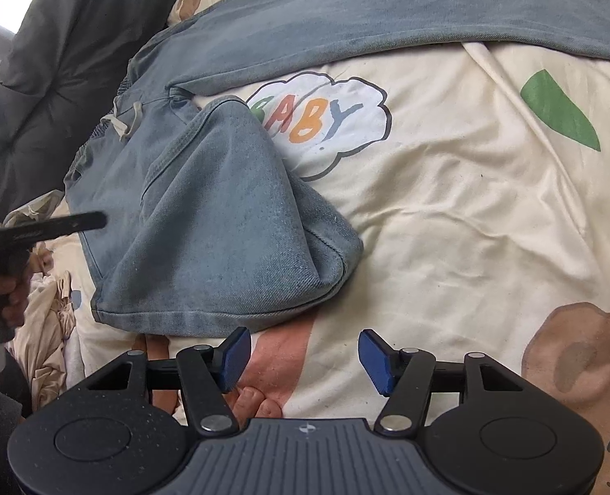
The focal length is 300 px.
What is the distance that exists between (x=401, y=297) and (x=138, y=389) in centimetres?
15.7

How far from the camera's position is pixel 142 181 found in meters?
0.355

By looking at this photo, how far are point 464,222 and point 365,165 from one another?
0.264ft

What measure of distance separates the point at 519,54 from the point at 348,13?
0.649 feet

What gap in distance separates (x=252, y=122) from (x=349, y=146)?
92 millimetres

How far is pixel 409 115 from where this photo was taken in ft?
0.679

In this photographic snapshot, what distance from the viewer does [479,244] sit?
16.0 cm

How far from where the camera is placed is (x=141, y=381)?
6.4 cm

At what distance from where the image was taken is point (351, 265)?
0.196m

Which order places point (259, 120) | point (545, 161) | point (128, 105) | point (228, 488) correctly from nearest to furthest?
point (228, 488) < point (545, 161) < point (259, 120) < point (128, 105)

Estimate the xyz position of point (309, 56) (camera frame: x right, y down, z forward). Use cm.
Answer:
(0.4, -20.0, 27.5)

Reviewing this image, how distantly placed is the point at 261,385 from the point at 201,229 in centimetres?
13.5

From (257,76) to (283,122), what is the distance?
0.302ft

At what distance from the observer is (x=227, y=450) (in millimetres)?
45

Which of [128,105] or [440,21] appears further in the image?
[128,105]

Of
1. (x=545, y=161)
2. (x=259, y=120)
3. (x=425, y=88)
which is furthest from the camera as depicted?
(x=259, y=120)

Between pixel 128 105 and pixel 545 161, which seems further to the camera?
pixel 128 105

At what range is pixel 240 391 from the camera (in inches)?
8.53

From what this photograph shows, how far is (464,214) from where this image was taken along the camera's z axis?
0.169m

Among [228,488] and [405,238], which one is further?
[405,238]

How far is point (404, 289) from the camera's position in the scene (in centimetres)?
18.2

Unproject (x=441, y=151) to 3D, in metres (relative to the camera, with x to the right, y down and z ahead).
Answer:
(0.092, -0.065, 0.184)

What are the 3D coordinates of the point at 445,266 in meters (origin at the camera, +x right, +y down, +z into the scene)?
(0.085, 0.011, 0.171)
